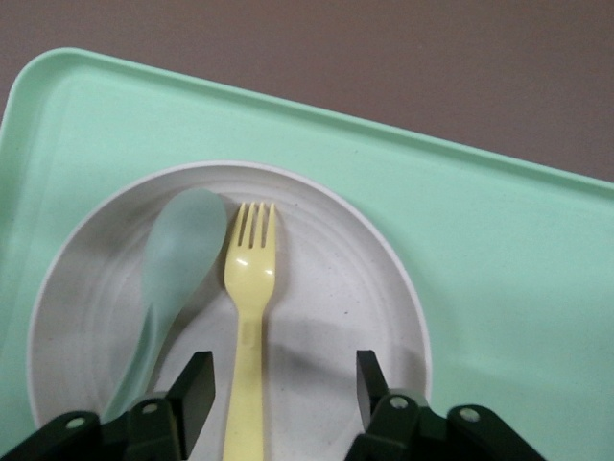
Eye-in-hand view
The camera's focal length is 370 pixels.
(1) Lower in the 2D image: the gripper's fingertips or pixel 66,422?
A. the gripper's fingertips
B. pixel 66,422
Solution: B
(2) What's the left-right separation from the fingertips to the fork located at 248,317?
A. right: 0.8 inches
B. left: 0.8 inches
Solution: B
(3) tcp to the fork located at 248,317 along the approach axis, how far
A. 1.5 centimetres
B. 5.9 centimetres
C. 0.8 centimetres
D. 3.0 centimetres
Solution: D
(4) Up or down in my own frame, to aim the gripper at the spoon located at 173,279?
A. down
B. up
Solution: B
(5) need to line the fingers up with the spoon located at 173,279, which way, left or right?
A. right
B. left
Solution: B
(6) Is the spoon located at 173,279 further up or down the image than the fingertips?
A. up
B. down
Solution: A
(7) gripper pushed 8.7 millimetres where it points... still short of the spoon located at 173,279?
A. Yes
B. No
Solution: A
